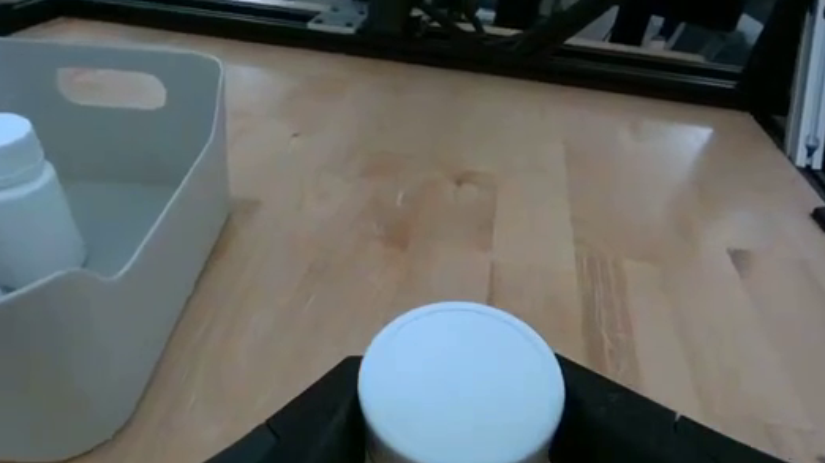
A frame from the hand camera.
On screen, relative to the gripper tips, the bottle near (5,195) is higher.
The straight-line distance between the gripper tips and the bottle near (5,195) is 0.199 m.
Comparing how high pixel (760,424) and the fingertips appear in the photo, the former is lower.
